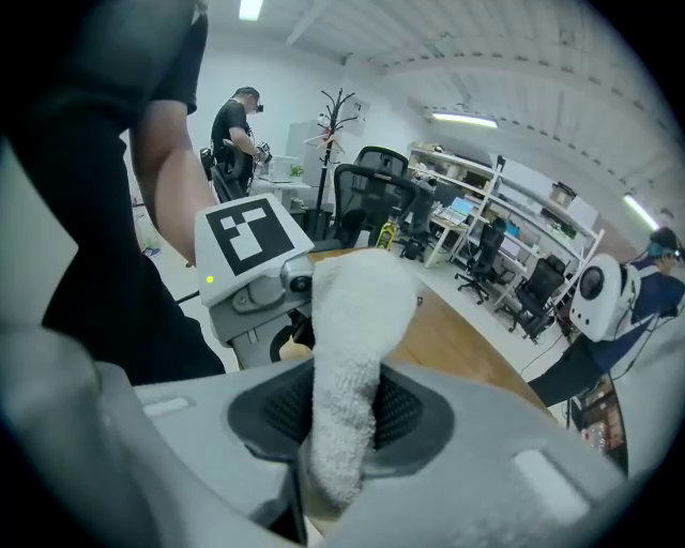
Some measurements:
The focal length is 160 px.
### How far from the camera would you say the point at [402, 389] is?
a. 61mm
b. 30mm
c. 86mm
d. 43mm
a

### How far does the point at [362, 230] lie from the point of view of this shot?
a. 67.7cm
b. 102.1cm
b

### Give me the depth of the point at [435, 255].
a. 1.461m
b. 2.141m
b

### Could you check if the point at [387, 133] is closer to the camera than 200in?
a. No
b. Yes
b

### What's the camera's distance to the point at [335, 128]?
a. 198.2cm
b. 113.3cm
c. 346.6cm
b

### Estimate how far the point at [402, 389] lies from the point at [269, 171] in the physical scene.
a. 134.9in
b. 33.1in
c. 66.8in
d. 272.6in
c

